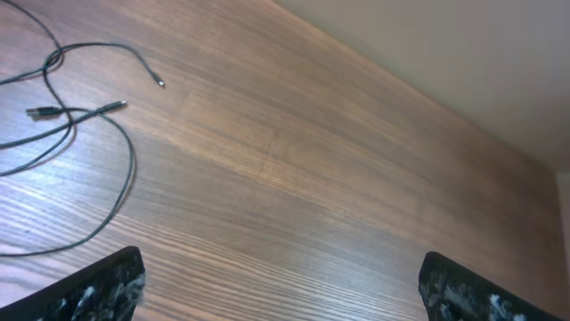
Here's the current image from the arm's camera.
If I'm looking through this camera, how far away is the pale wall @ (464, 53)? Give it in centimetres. approx. 62.2 cm
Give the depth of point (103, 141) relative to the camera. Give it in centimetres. approx. 41.5 cm
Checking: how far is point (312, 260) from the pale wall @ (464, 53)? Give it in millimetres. approx. 544 mm
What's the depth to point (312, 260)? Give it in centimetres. approx. 50.2 cm
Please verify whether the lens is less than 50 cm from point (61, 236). yes
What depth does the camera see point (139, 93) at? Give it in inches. approx. 17.8 in
